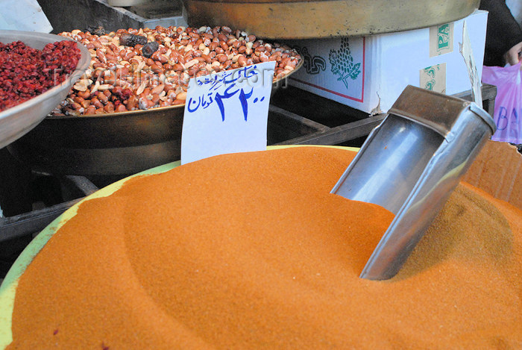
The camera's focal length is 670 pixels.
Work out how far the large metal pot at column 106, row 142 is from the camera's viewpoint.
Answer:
Its depth is about 91.9 centimeters.
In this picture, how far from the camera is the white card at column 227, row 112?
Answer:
About 91.7 centimeters.
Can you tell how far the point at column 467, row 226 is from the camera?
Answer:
Its depth is about 78.4 centimeters.
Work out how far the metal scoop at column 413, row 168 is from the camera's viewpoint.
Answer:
The camera is 74.0 centimeters from the metal scoop at column 413, row 168.
